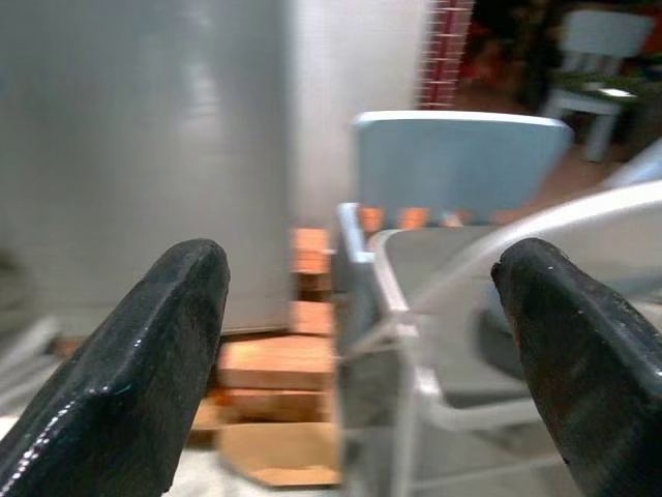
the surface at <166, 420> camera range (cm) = 7
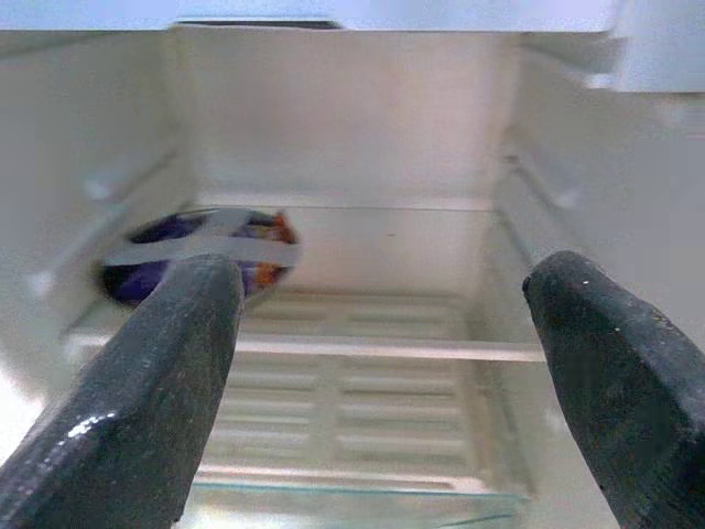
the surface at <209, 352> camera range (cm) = 8
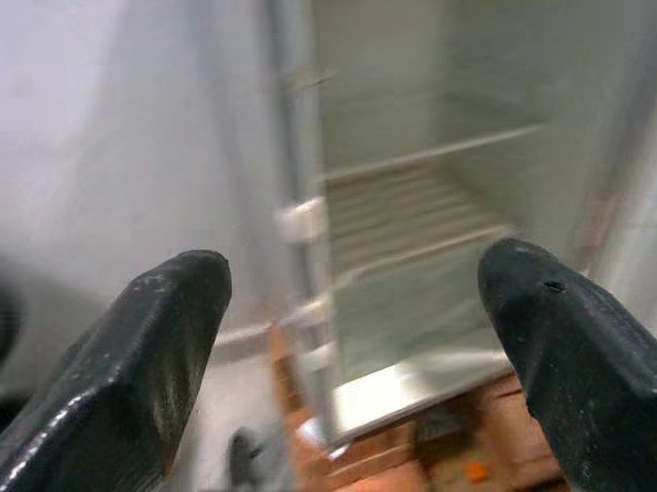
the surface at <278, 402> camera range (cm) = 94
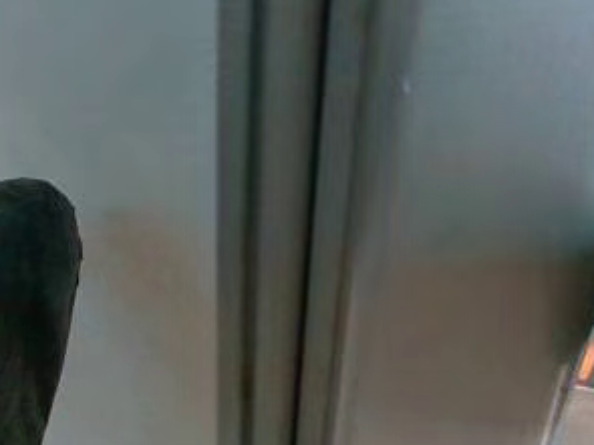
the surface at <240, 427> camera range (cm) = 12
